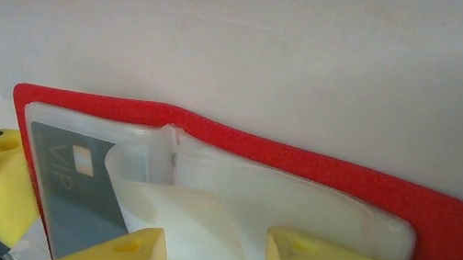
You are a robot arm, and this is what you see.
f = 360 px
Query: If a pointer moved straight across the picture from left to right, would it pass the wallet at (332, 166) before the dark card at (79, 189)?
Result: No.
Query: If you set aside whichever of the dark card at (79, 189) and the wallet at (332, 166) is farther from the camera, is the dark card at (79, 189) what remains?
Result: No.
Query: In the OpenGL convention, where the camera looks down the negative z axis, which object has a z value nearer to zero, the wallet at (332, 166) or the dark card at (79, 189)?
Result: The wallet.
